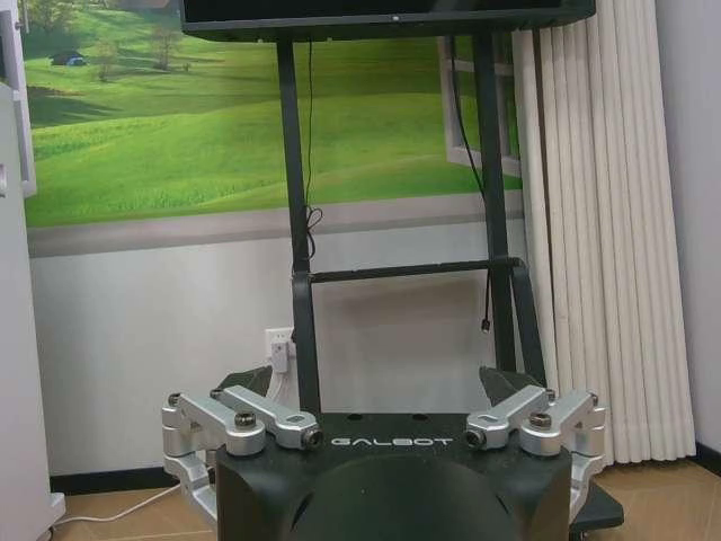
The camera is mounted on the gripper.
**Question:** What's the range from the camera to pixel column 504, row 329?
A) 2.01m
B) 1.16m
**Answer:** B

**Question:** What's the range from the camera to pixel column 603, row 361?
A) 1.72m
B) 0.76m
C) 1.14m
D) 2.59m
**Answer:** C

**Question:** What's the range from the camera to pixel column 144, row 82?
A) 1.24m
B) 0.76m
**Answer:** A

**Question:** What's the range from the camera to pixel column 121, row 506?
A) 1.17m
B) 1.77m
**Answer:** A

